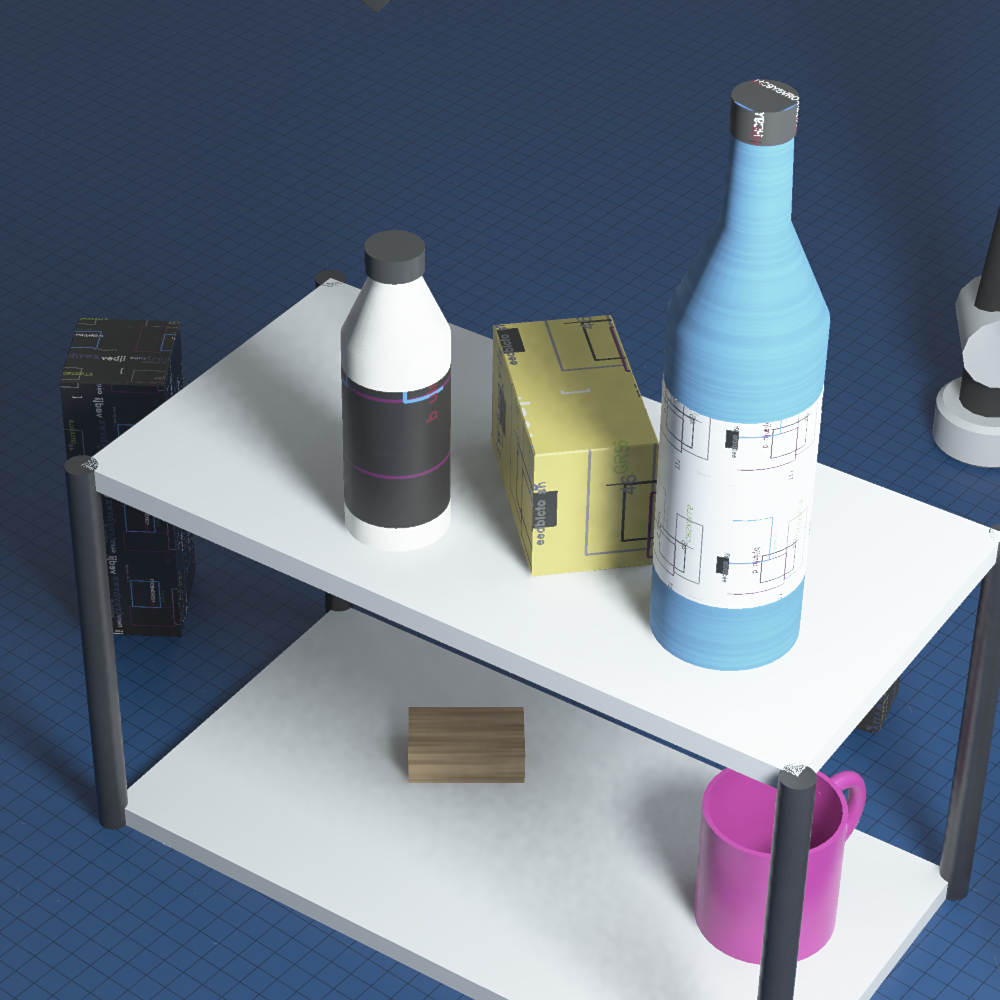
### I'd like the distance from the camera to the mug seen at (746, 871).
5.1 feet

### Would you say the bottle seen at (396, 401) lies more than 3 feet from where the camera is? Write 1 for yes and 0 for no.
1

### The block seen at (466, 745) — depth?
5.6 feet

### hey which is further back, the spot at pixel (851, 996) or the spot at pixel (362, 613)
the spot at pixel (362, 613)

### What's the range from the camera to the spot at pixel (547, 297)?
7.1 feet

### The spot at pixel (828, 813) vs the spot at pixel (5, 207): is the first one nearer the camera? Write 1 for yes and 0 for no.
1

